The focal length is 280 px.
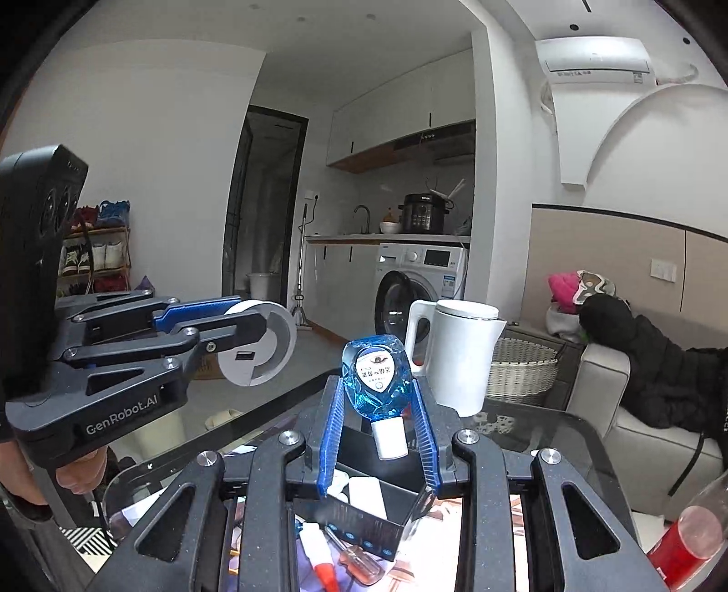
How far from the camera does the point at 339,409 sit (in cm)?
10.5

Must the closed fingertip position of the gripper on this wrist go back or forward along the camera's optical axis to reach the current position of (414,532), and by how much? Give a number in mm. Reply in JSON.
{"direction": "forward", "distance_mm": 119}

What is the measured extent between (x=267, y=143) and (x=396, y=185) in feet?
6.38

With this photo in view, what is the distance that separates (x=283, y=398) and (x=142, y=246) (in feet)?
5.16

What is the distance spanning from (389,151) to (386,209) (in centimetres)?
56.2

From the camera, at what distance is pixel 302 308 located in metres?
2.67

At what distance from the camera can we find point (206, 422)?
992 millimetres

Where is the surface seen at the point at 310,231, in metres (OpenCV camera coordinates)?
(-0.659, -0.837, 2.614)

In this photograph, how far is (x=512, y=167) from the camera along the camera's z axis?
3.959ft

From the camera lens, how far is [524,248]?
1.46 m

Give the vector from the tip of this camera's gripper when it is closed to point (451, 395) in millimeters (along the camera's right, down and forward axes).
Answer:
(148, 122, 405)

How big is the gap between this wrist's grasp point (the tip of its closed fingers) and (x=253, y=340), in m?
0.08

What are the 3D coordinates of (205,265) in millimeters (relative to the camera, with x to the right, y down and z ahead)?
(-1114, -331, 1553)

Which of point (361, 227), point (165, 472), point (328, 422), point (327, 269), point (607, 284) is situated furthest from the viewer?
point (361, 227)

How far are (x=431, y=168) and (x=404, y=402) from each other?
2344 mm

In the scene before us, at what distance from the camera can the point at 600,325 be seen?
0.83 metres

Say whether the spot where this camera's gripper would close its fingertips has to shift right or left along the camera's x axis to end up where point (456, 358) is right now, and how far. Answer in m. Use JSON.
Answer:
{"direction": "right", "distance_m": 0.153}

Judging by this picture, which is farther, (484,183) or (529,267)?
(529,267)

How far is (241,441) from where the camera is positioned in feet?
1.24

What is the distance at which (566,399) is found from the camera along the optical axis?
105.2 centimetres

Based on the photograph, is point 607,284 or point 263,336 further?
point 607,284

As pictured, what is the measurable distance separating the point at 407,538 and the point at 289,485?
0.27 m

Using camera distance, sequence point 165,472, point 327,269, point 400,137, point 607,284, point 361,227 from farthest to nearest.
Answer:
point 361,227 > point 327,269 > point 400,137 > point 607,284 > point 165,472

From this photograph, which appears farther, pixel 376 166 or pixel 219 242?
pixel 376 166

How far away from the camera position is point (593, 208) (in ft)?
3.83

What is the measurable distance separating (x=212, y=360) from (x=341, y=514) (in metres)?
1.45

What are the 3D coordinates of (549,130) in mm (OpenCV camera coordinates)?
(1134, -1224, 1267)
